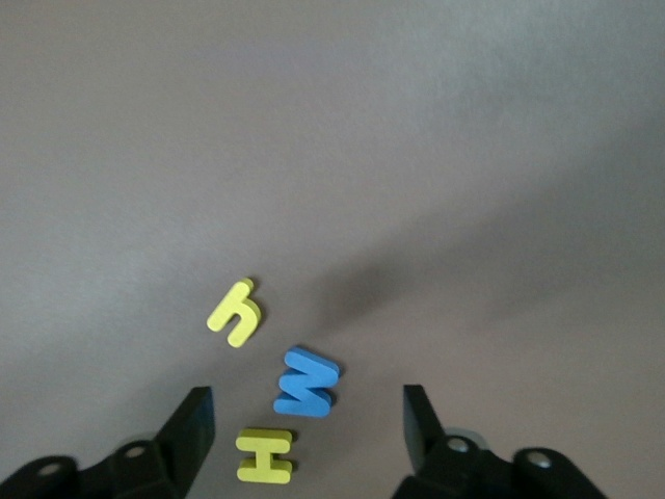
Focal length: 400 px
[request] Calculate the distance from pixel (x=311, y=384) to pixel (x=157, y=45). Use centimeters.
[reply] approximately 19.6 centimeters
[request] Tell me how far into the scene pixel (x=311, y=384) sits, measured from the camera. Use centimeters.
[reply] approximately 22.2 centimeters
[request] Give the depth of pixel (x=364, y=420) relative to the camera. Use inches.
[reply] approximately 9.2 inches
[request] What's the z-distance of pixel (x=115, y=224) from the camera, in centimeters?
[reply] approximately 22.1 centimeters
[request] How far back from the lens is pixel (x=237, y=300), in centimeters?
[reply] approximately 21.6 centimeters
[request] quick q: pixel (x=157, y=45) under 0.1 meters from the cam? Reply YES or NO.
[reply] NO
